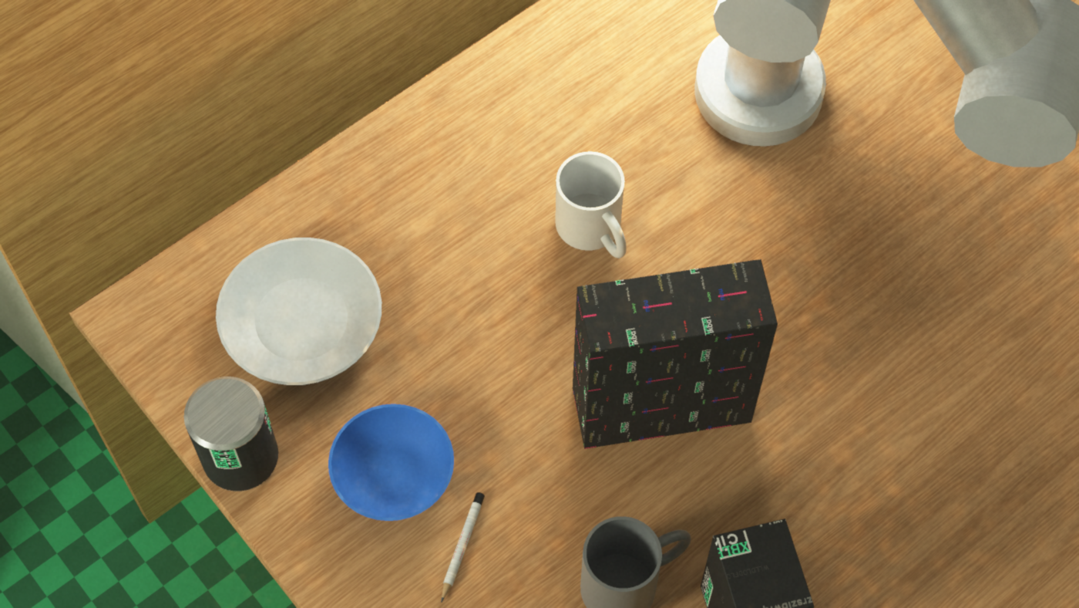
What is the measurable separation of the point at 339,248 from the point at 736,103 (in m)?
0.443

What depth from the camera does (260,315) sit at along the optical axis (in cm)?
183.3

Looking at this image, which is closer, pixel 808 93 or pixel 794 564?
pixel 794 564

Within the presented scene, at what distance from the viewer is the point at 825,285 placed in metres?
1.855

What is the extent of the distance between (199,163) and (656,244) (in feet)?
1.753

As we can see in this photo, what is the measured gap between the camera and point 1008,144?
1.583 metres

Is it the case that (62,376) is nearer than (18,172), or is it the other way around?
(18,172)

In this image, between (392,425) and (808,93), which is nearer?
(392,425)

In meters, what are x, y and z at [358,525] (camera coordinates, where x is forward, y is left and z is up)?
(1.735, 0.172, -0.210)

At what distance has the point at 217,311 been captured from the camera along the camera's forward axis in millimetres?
1812

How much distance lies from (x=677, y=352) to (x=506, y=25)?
1.796 ft

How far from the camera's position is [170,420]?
1784 mm

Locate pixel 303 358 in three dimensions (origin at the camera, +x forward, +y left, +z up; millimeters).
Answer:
(1811, 235, -54)

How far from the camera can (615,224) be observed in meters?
1.804

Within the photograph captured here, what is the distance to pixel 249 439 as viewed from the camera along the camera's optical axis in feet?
5.446

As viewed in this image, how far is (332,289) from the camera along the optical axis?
6.057ft

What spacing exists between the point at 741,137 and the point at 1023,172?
29.8 centimetres
